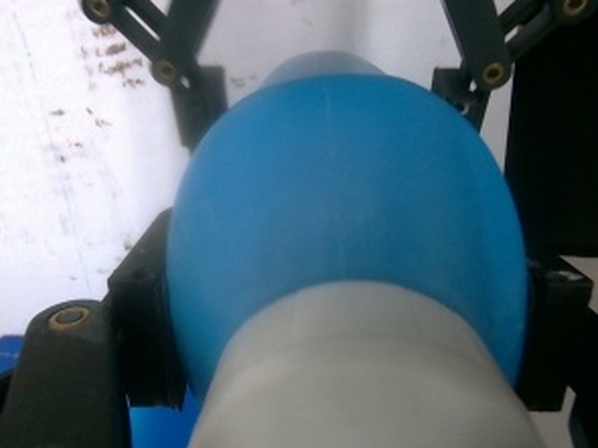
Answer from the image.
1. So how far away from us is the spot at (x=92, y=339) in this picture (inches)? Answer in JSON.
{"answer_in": 2.6}
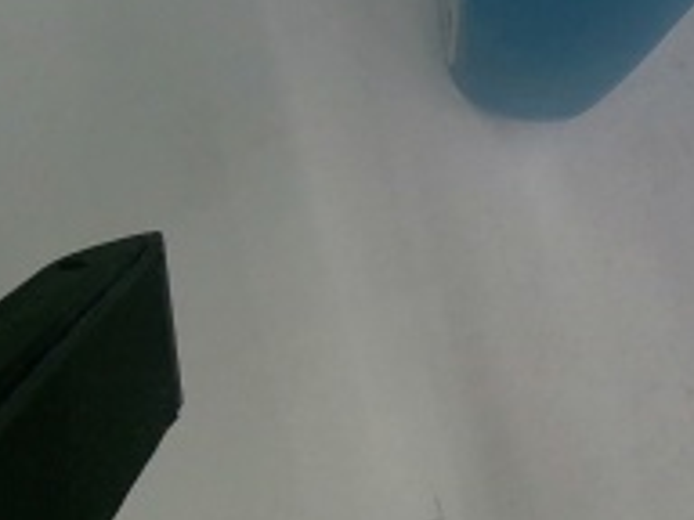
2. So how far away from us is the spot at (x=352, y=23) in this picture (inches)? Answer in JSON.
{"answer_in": 8.3}
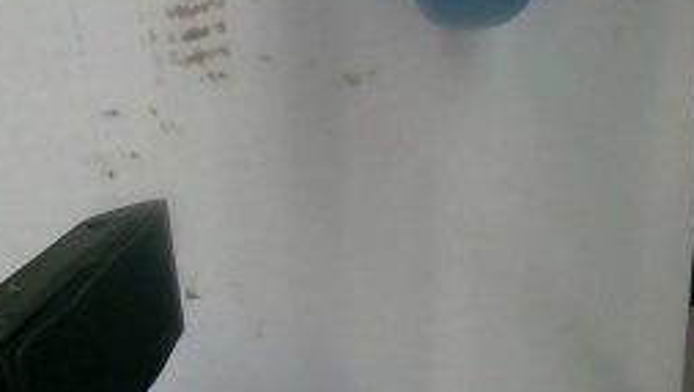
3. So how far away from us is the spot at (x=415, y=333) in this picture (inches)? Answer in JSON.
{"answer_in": 12.0}
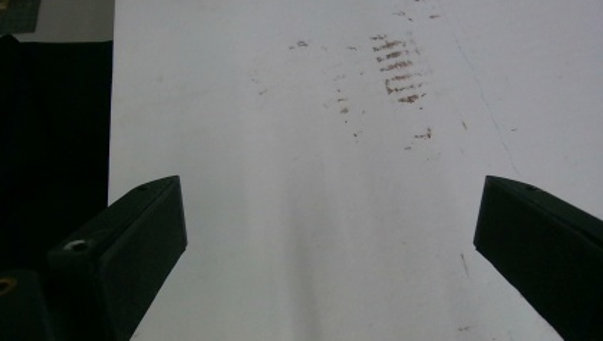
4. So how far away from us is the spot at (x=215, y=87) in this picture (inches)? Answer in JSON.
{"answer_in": 10.1}
